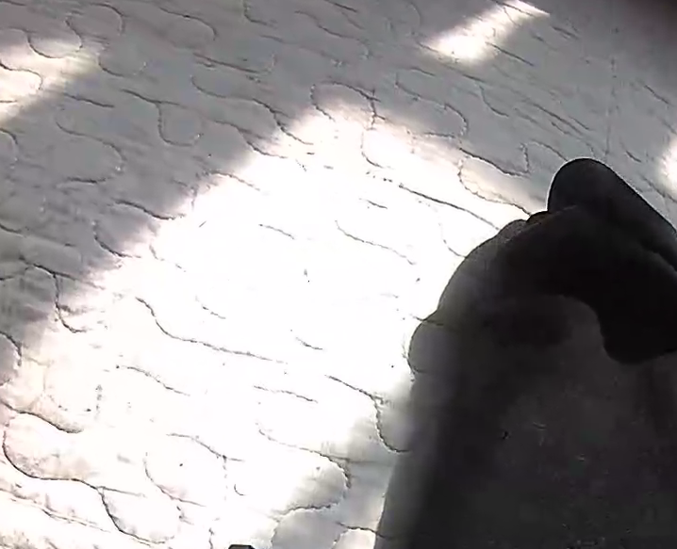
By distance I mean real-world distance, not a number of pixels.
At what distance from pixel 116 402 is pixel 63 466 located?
2.1cm

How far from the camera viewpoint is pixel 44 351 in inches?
5.29

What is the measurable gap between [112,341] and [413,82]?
135 mm

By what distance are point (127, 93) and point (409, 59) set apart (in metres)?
0.10

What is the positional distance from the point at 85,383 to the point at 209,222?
0.180 feet

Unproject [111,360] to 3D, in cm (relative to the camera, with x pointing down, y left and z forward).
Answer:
(1.9, 5.8, 13.9)

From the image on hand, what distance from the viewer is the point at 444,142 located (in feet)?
0.64

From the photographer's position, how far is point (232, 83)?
180mm

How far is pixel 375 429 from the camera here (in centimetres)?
15.0

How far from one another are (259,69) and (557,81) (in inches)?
5.24

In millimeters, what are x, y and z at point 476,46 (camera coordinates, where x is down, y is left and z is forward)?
(-98, -54, 226)

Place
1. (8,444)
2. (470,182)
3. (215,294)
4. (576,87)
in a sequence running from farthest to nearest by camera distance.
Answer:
1. (576,87)
2. (470,182)
3. (215,294)
4. (8,444)

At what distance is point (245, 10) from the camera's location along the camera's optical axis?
7.74 inches

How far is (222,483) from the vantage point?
0.14m

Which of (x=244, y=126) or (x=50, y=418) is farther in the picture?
(x=244, y=126)

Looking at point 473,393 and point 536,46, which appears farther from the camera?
point 536,46

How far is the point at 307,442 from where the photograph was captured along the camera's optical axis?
0.472 ft

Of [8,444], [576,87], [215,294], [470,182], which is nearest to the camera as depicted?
[8,444]

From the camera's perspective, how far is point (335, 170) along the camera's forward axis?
6.98 inches

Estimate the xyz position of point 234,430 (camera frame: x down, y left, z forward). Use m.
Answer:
(0.038, 0.027, 0.141)

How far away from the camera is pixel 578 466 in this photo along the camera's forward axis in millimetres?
152

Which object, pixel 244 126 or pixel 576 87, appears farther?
pixel 576 87

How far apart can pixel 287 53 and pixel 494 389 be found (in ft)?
0.43
